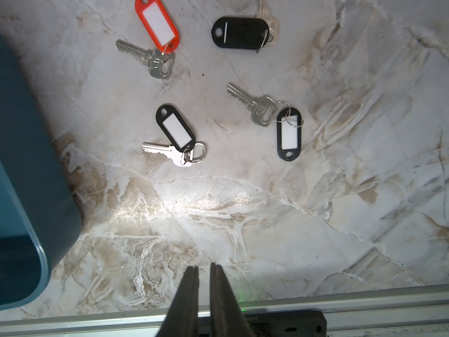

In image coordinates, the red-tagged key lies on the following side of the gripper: left.
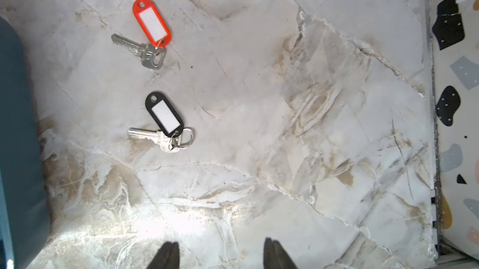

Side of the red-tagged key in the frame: left.
